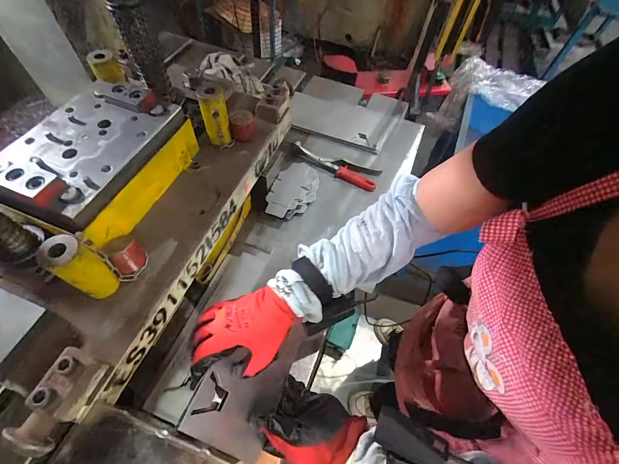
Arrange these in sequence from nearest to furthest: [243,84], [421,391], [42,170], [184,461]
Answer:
[184,461] → [42,170] → [421,391] → [243,84]

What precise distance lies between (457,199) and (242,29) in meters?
2.451

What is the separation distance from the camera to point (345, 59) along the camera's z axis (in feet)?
4.067

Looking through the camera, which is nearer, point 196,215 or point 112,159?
point 112,159

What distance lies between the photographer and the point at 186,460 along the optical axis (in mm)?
309

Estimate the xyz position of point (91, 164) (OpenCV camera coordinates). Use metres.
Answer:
(-0.282, -0.088, 0.394)

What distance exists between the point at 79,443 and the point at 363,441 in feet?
0.962

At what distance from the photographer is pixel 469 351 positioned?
1.163 feet

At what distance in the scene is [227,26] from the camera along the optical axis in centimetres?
228.1

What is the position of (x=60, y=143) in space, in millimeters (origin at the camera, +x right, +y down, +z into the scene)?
(-334, -119, 408)

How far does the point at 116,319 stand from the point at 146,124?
26.6 centimetres

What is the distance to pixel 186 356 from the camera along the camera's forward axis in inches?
16.91

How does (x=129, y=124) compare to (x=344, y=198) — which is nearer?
(x=129, y=124)

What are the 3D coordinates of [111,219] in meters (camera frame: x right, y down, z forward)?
(-0.258, -0.016, 0.398)

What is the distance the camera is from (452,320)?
0.463 metres

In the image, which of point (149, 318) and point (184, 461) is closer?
point (184, 461)

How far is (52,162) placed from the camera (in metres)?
0.388

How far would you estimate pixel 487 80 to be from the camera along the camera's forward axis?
5.014 feet

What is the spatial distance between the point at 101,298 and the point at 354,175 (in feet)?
1.708

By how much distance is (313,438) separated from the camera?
1.123 ft

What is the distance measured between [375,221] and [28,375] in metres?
0.426

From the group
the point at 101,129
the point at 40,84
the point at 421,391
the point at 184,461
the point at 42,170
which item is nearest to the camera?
the point at 184,461

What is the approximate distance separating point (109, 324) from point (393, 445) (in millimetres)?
352
